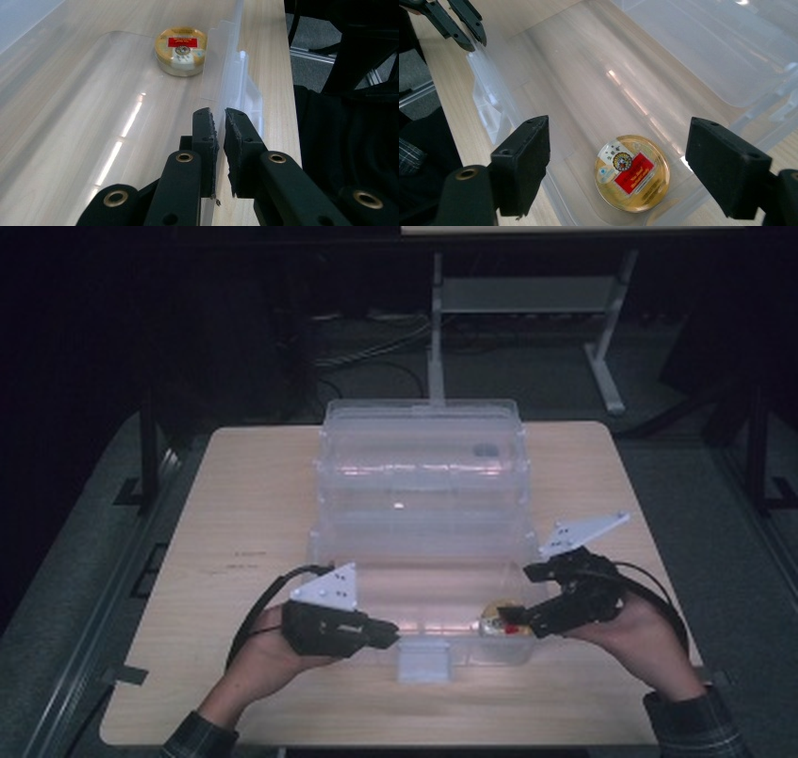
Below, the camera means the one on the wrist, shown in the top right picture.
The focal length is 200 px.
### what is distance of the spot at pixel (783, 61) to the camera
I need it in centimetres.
25.5 cm

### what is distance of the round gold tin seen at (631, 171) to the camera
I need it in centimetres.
18.7 cm

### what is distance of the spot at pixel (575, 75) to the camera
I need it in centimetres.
27.7 cm

